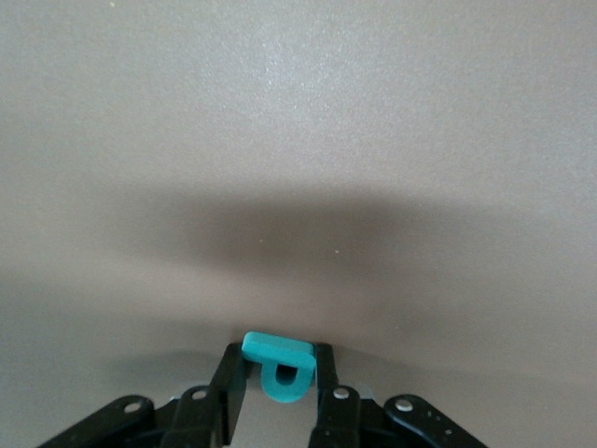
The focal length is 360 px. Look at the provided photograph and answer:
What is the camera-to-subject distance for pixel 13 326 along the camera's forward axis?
0.506 feet

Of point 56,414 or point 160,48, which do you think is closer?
point 160,48

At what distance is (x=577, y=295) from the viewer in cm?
14.6

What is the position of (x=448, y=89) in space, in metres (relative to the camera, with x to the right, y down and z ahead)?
(0.054, -0.051, 0.131)

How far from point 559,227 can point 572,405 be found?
81mm

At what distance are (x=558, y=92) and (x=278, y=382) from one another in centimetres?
15.3

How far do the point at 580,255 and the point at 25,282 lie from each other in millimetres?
227

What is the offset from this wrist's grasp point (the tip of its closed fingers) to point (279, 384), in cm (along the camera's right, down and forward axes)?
(0.1, 0.1, -1.8)

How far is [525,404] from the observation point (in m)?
0.157

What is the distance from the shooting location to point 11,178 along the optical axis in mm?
141

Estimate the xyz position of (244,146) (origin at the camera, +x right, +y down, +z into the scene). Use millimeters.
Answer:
(-21, -31, 137)

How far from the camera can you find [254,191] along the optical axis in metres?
0.140

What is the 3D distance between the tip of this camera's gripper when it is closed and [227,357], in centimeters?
2.9

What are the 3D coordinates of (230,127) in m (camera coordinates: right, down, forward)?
(-0.026, -0.038, 0.135)

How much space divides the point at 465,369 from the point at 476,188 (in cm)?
7.8

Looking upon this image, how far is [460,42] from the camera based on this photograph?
0.128m

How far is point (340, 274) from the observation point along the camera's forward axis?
0.147m

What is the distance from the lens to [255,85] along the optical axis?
0.132 meters

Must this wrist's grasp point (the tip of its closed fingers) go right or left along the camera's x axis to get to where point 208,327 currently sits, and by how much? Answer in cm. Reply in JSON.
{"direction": "left", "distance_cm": 2.9}

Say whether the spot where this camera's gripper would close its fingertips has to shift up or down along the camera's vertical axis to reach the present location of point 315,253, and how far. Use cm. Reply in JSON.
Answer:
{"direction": "up", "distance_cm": 5.2}

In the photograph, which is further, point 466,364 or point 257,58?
point 466,364

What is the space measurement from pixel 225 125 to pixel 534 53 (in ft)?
0.376

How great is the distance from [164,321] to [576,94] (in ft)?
0.597

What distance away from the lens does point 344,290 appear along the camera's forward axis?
0.148 metres

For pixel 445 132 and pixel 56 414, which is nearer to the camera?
pixel 445 132
